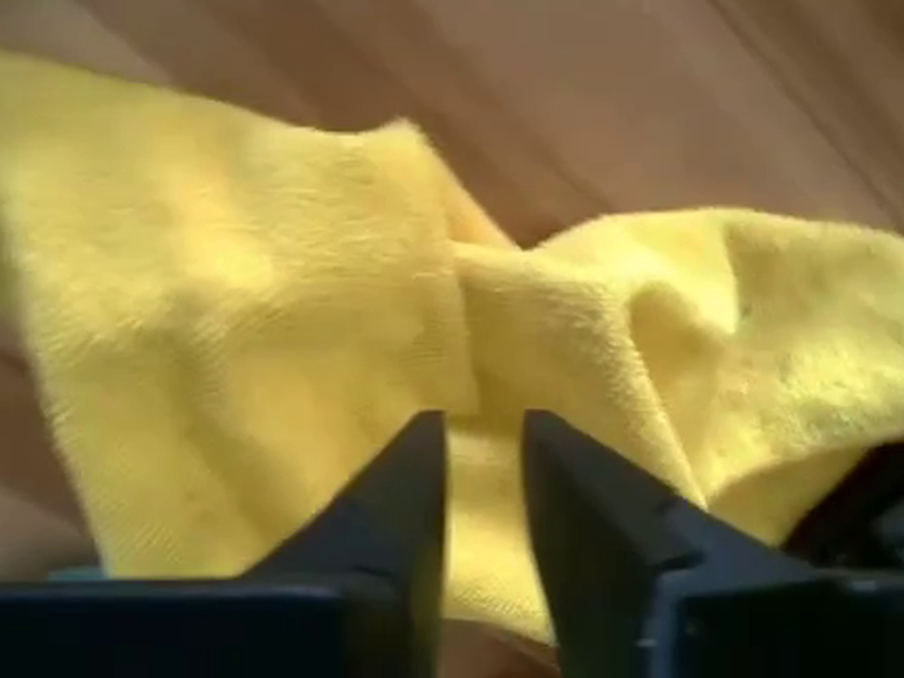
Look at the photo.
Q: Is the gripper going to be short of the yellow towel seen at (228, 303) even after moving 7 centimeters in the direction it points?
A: no
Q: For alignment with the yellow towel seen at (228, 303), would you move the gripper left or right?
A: Left, judging by the image.
